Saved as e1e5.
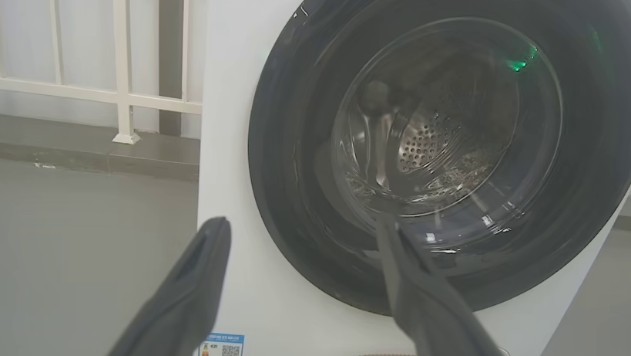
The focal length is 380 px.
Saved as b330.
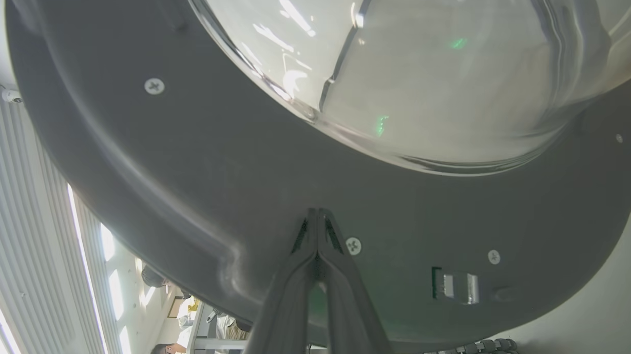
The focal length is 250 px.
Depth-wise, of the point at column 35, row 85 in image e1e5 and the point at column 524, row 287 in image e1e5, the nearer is the point at column 524, row 287 in image e1e5.
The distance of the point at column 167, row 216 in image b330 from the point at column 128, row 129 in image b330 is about four centimetres.
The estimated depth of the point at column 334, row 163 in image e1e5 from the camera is forty-nine centimetres.
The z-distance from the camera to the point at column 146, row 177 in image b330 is nine centimetres.
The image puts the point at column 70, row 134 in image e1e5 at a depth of one hundred thirty-four centimetres.
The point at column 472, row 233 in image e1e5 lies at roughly fifty-five centimetres from the camera.
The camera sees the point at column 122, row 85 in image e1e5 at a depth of one hundred twenty-eight centimetres.
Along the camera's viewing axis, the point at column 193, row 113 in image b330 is eleven centimetres out.
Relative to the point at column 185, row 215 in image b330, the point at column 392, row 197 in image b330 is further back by three centimetres.
